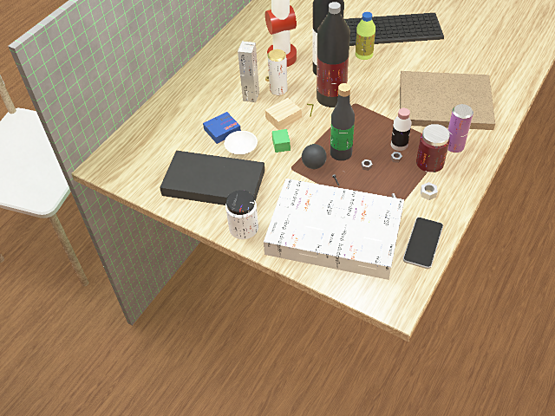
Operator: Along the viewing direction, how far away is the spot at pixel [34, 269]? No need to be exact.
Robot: 2.6 m
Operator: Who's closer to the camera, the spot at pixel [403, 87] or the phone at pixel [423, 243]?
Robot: the phone at pixel [423, 243]
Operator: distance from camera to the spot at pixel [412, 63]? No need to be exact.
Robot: 2.0 m
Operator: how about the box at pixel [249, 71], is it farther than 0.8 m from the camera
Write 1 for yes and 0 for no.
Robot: 1
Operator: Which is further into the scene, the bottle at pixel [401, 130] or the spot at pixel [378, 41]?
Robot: the spot at pixel [378, 41]
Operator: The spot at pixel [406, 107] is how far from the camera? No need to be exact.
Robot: 1.9 m
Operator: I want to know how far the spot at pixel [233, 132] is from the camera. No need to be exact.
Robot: 1.8 m
